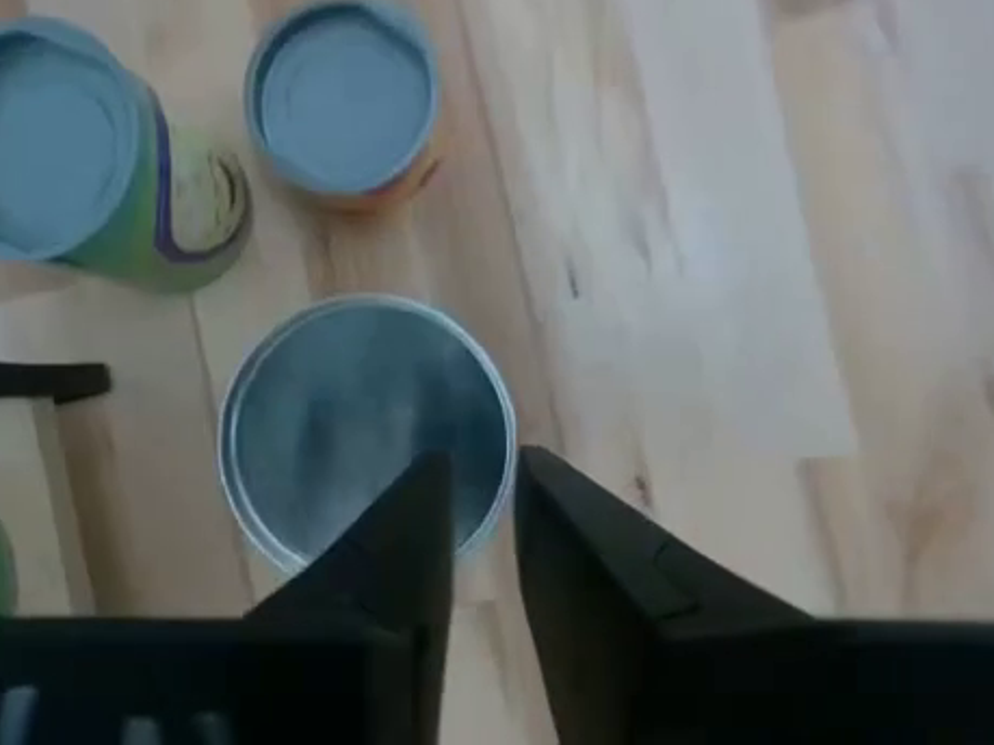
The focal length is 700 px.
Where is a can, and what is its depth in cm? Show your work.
Pixel: (68, 180)
Edge pixels: (6, 258), (150, 90)
Apparent span = sqrt((150 - 6)^2 + (258 - 90)^2) = 221 px
True span: about 5.9 cm
Depth = focal length * true span / apparent span = 700 * 5.9 / 221 = 18.7 cm
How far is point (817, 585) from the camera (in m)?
0.236
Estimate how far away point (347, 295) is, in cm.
26.0
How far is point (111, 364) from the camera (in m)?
0.268
